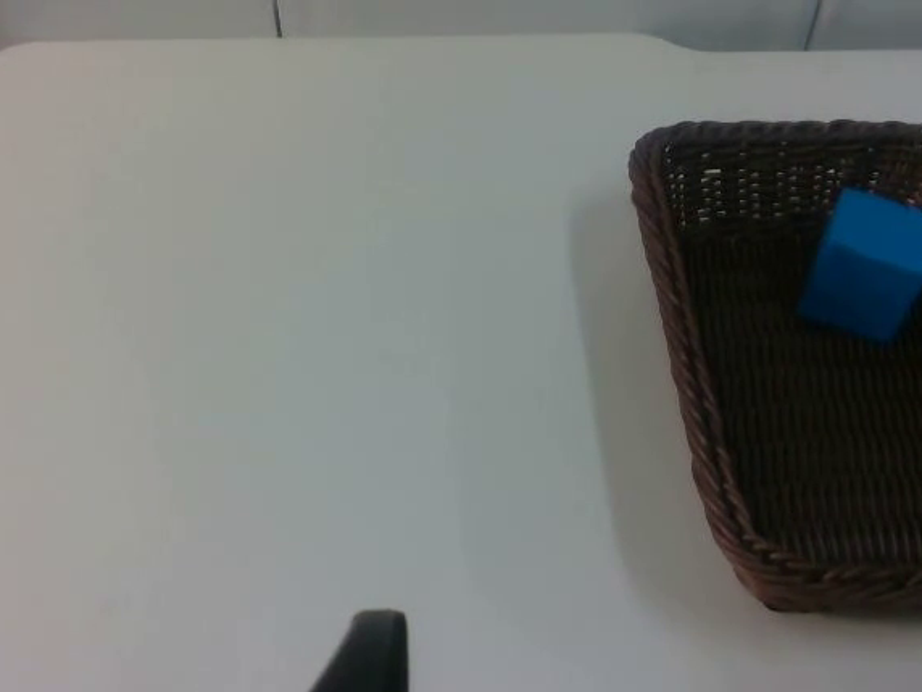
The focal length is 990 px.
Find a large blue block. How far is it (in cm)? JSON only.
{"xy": [869, 266], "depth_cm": 48.9}
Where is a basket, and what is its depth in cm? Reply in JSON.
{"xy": [672, 325], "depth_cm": 45.5}
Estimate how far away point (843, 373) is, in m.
0.514
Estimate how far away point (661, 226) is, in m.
0.496
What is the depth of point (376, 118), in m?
0.675
